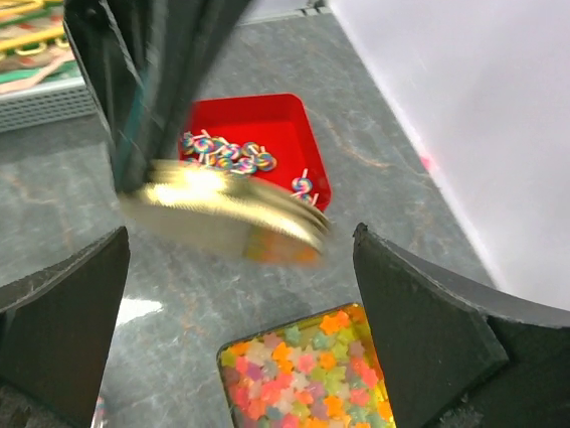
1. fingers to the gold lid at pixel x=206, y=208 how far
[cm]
Approximately 3.2 cm.
